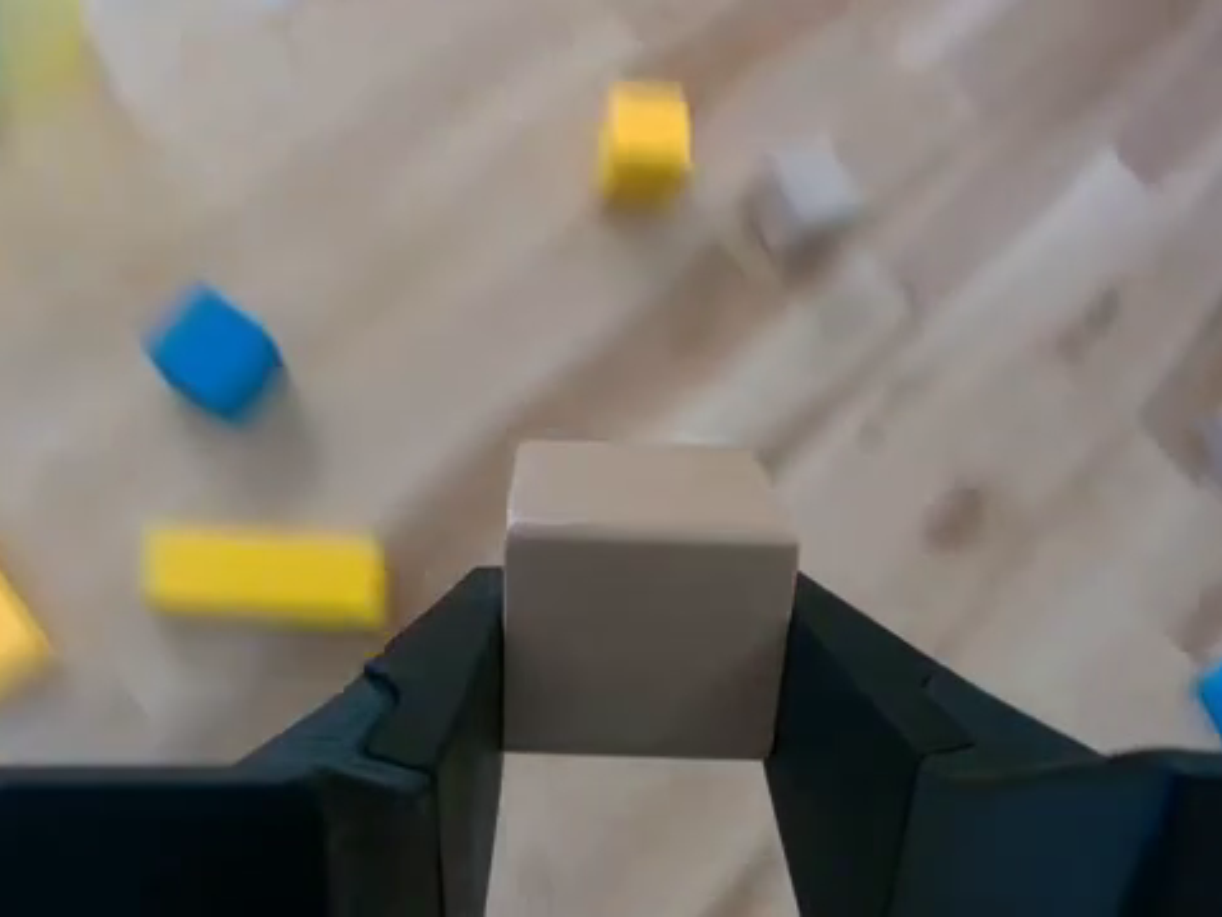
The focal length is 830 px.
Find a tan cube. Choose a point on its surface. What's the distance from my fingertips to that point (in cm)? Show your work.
Where the fingertips would meet: pixel (629, 610), depth ≈ 11.0 cm
Tan cube: pixel (647, 604), depth ≈ 8.9 cm
Ahead = object depth - fingertip depth = 8.9 - 11.0 = -2.1 cm
Right of the fingertips ≈ 0.0 cm
Down from the fingertips ≈ -0.4 cm
Straight-line distance = √(ahead² + right² + down²) = √((-2.1)² + 0.0² + (-0.4)²) = 2.1 cm
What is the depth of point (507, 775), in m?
0.281
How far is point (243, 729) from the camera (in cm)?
26.9
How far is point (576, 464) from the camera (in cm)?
10.5
